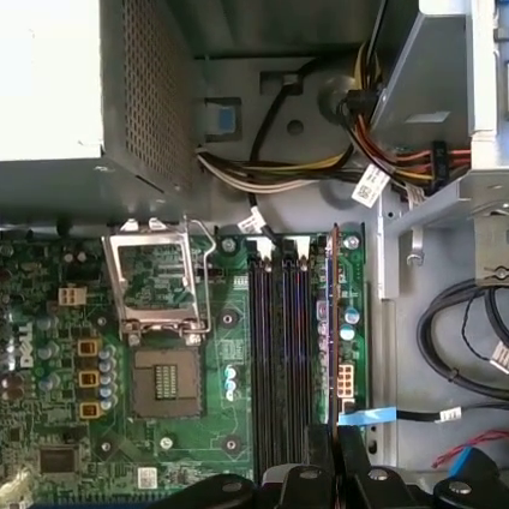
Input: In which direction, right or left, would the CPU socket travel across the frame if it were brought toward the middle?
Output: right
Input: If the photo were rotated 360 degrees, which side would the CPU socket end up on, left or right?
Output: left
